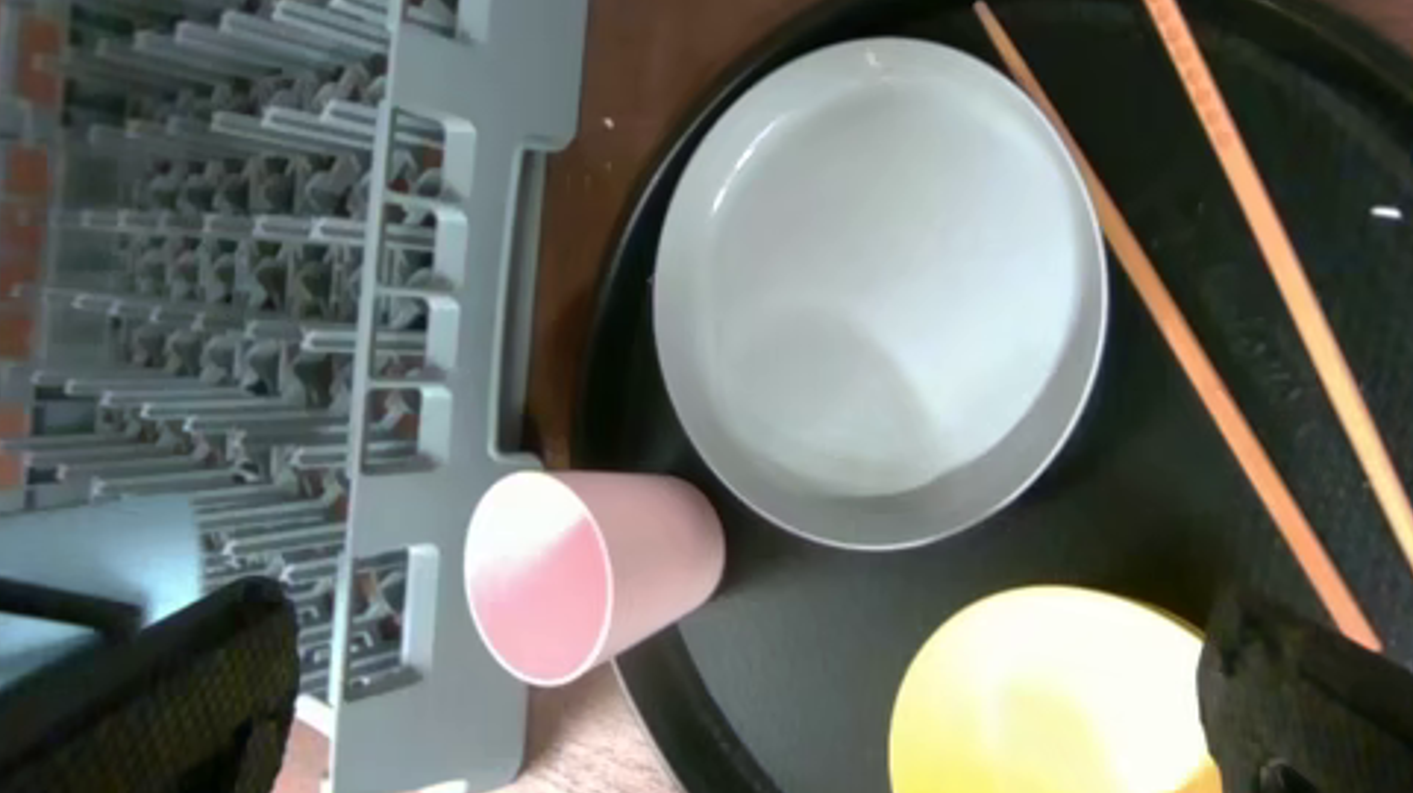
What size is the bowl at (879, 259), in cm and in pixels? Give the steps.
Real size ≈ 18.4 cm
Edge pixels: (879, 39), (879, 547)
Size in the image = 547 − 39 = 508 px
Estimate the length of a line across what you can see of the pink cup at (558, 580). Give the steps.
Real size ≈ 9.9 cm
Edge pixels: (465, 580), (718, 580)
Size in the image = 718 − 465 = 253 px
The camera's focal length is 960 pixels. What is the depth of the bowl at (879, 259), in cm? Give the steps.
Distance = focal length × real size ÷ size in the image = 960 × 18.4 ÷ 508 = 34.8 cm
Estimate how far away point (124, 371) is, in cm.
67.9
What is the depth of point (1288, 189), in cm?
28.8
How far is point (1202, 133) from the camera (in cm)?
30.2
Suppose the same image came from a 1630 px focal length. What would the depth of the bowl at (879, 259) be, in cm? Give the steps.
Distance = focal length × real size ÷ size in the image = 1630 × 18.4 ÷ 508 = 59.0 cm
